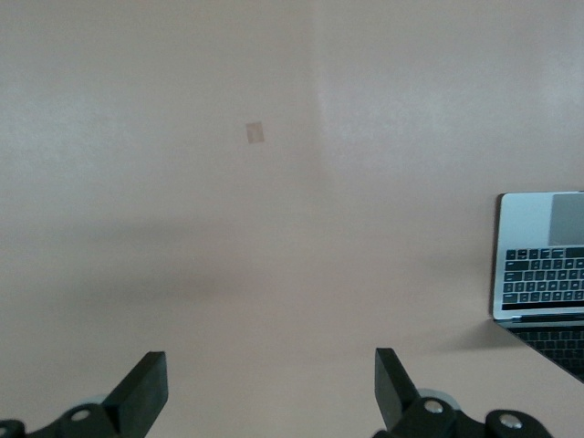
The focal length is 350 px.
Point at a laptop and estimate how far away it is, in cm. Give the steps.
Position in the image: (538, 266)
Opposite edges: (537, 192), (537, 350)
Size in pixels = 350 - 192 = 158 px
Actual size ~ 23.8 cm
Depth = focal length * actual size / size in pixels = 350 * 23.8 / 158 = 52.7 cm
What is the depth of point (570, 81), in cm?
53.0
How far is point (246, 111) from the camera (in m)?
0.518
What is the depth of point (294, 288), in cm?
56.3
